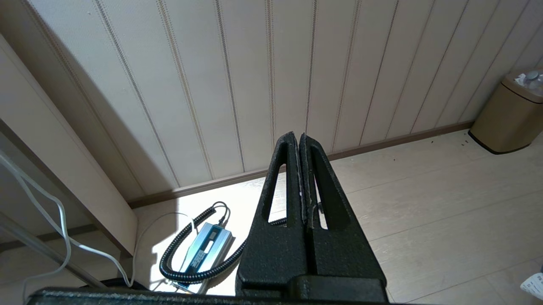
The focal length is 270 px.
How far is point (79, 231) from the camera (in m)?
0.88
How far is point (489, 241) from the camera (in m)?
0.77
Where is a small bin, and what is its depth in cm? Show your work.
Position in the image: (508, 125)
Endpoints: (488, 101), (538, 134)
Size in pixels = sqrt((538 - 488)^2 + (134 - 101)^2) = 60 px
Real size: about 20.3 cm
Depth = focal length * real size / size in pixels = 270 * 20.3 / 60 = 91.3 cm
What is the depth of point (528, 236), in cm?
77.1
